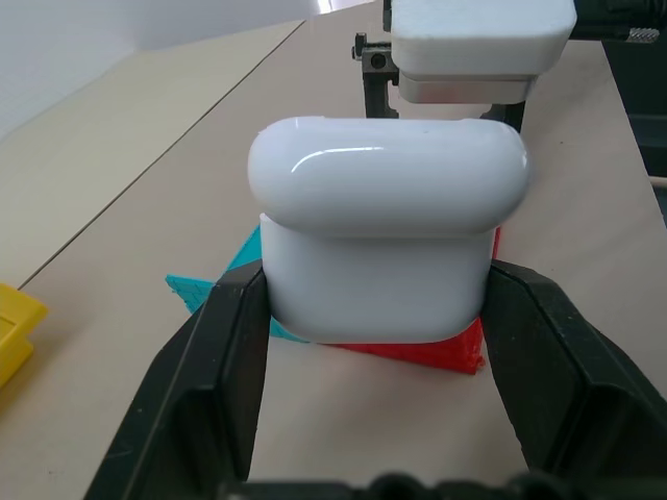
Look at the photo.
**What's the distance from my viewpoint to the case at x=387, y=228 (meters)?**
0.071

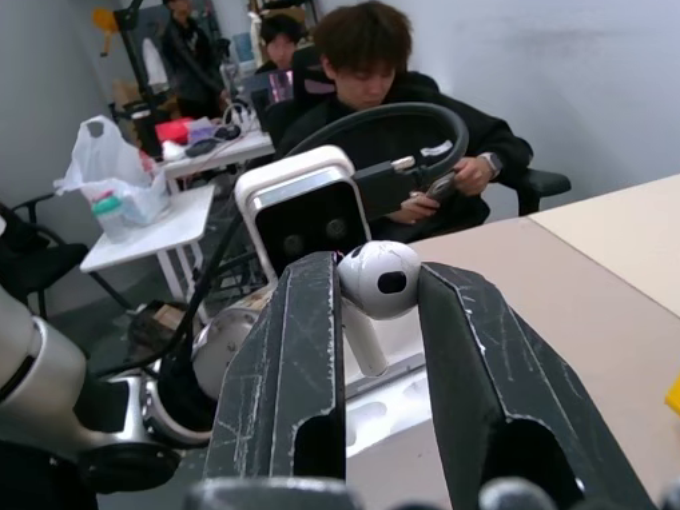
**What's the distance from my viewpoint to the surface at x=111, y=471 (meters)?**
0.327

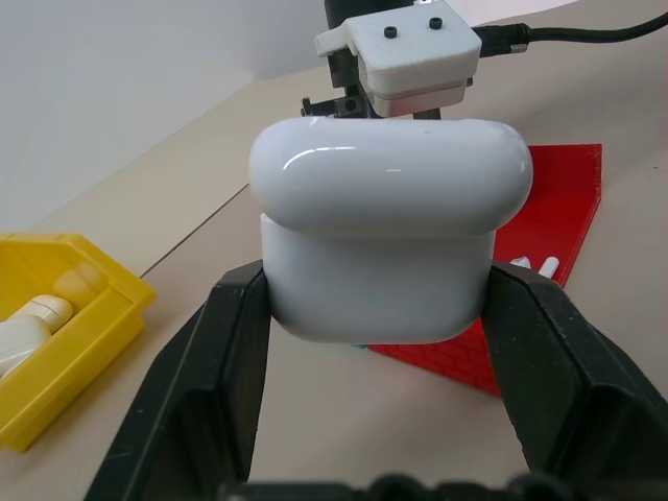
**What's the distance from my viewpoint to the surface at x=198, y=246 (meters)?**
0.353

